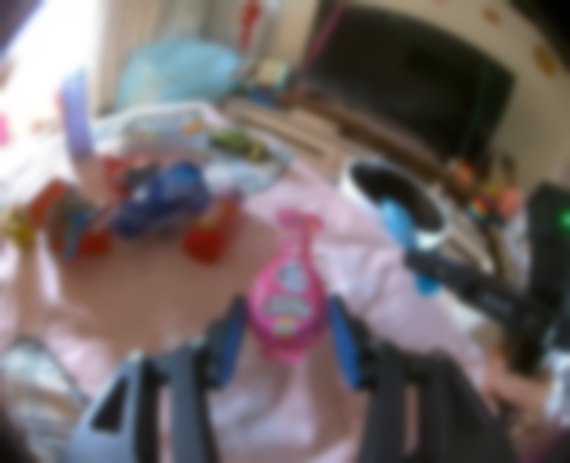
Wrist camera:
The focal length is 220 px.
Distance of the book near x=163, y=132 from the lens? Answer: Maybe 13.2 inches.
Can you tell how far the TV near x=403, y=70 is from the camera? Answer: It's roughly 31.5 inches from the lens.
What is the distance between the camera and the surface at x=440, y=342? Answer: Estimated at 7.4 inches.
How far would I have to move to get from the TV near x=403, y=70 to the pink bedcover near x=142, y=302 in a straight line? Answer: ~53.1 inches
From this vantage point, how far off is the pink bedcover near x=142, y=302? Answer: The camera is 6.4 inches from the pink bedcover near x=142, y=302.
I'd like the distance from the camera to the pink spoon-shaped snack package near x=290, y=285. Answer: Roughly 4.6 inches.
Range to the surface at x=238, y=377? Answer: 5.5 inches.
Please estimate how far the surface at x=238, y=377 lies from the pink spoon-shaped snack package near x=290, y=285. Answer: Roughly 3.5 inches.
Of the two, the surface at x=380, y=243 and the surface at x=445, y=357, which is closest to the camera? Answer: The surface at x=445, y=357, I think.
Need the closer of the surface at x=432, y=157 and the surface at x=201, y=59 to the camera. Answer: The nearer one is the surface at x=432, y=157.
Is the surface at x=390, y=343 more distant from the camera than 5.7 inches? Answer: No.
